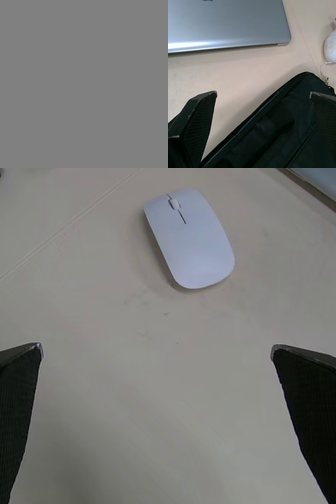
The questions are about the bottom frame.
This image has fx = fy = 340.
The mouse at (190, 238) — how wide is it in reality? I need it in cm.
5.6 cm
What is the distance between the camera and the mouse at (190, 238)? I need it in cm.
29.2 cm
